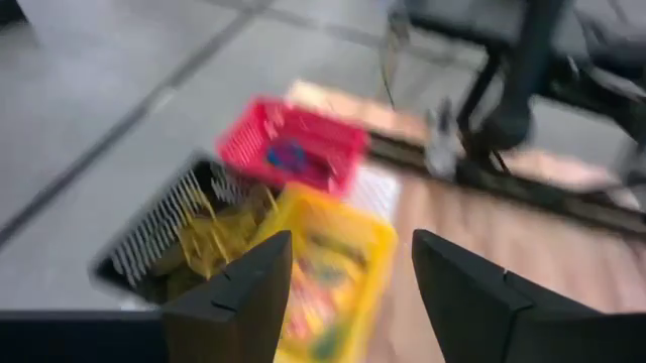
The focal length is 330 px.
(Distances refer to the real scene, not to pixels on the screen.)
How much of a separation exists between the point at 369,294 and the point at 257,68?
2.203 m

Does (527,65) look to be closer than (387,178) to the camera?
No

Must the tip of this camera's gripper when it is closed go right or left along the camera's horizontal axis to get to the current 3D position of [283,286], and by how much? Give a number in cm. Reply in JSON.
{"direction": "left", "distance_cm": 2.2}

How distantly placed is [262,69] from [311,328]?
86.51 inches

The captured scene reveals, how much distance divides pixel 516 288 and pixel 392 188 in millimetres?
365

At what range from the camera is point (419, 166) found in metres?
0.632

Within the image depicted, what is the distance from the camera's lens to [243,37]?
2453 millimetres

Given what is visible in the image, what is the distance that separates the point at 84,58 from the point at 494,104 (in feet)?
8.153

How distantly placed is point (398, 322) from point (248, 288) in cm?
44.1

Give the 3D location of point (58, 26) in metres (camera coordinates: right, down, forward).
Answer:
(-1.867, -1.103, 2.256)

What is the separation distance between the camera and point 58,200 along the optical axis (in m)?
1.440

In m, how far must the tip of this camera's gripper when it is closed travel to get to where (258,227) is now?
0.253

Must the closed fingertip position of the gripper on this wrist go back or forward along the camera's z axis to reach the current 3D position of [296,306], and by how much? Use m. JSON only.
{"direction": "forward", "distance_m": 0.190}

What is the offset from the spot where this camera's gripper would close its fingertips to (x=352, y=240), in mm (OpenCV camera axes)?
(19, 40, 238)

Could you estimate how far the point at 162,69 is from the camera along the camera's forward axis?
211.2 cm

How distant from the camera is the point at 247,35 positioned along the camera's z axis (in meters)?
2.481

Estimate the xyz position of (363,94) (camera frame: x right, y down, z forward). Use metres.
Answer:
(0.257, -0.612, 2.211)

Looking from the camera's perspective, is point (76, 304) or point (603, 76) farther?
point (76, 304)

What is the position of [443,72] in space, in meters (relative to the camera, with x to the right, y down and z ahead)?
(0.910, -0.871, 2.513)

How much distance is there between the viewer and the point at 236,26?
2543 millimetres

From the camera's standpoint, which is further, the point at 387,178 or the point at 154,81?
the point at 154,81

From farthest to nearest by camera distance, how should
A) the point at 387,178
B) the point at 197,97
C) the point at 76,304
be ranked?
the point at 197,97
the point at 76,304
the point at 387,178

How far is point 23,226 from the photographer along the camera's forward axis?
1.349 meters

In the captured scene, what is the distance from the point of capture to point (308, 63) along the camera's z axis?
2.358 m

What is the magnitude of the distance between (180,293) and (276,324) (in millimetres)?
261

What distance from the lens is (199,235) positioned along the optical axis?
34.2 cm

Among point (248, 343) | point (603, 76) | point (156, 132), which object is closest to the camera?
point (248, 343)
